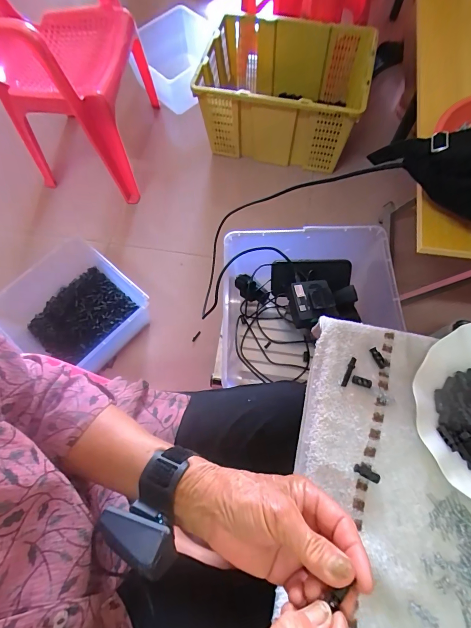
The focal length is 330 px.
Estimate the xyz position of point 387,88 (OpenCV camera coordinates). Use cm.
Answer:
(56.5, -83.8, 122.1)

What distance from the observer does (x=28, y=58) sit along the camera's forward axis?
71.3 centimetres

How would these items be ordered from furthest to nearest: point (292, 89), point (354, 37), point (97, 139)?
1. point (292, 89)
2. point (354, 37)
3. point (97, 139)

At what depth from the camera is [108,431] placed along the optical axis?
316 mm

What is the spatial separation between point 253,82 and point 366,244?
0.96 meters

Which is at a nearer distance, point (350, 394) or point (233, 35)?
point (350, 394)

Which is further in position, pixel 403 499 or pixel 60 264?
pixel 60 264

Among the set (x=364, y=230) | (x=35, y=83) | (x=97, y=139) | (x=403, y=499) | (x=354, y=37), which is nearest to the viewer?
(x=403, y=499)

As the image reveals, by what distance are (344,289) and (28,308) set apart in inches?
35.53

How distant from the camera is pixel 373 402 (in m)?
0.36

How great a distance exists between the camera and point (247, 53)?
3.783ft

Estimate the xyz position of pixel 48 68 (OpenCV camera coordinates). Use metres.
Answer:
(-0.409, -0.538, 0.721)

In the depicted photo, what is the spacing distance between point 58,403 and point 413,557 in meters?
0.37

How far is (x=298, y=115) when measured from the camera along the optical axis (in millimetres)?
928

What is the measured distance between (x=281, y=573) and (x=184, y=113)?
143.1 cm

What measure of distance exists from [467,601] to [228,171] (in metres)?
1.24

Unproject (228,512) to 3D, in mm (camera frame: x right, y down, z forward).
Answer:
(-6, 154, 255)

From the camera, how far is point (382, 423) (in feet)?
1.15

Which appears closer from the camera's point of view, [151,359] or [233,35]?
[151,359]

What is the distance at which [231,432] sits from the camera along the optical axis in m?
0.41

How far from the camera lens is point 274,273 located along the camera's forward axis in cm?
69.3

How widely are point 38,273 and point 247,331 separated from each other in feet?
2.19

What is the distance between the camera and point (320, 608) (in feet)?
0.69
